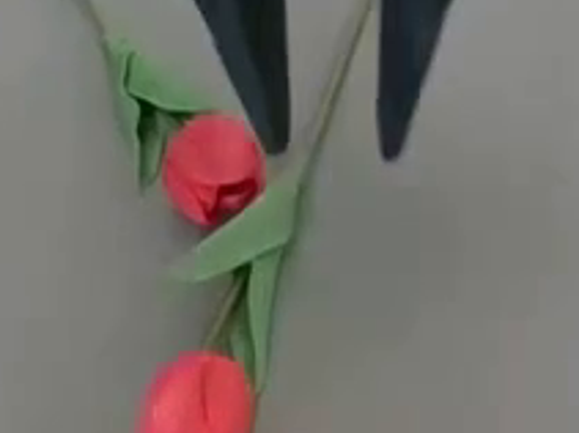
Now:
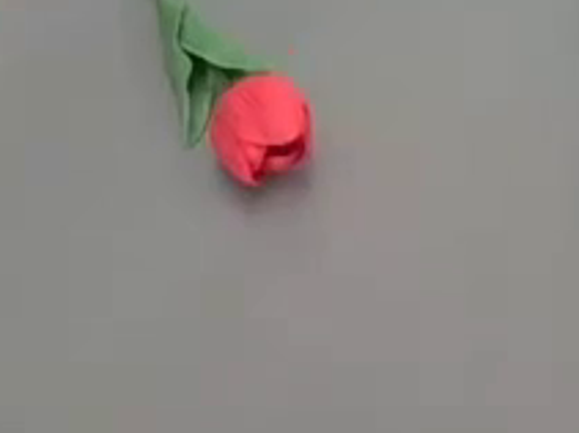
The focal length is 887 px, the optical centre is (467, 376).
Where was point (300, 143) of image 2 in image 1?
[252, 182]
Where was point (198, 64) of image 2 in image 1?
[146, 108]
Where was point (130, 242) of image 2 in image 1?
[81, 291]
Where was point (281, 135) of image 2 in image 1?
[231, 174]
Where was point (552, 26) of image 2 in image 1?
[498, 47]
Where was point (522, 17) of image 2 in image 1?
[467, 41]
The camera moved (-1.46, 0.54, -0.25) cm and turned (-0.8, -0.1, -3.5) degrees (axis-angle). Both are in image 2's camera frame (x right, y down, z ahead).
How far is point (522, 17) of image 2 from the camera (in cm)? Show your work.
Match in image 1: (467, 41)
Lens distortion: small
Corrected for the turn = (467, 41) rotated by (0.8, 0.1, 3.5) degrees = (489, 27)
Parallax in x = 489 - 522 = -33 px
Pixels from centre = 489 - 467 = 22 px
Depth = (focal length * move right - pixels from centre * move ahead) / parallax = (887 * (-1.46) - 22 * (-0.25)) / (-33) = (-1295.02 - (-5.5)) / (-33) = -1289.52 / (-33) = 39.1 cm
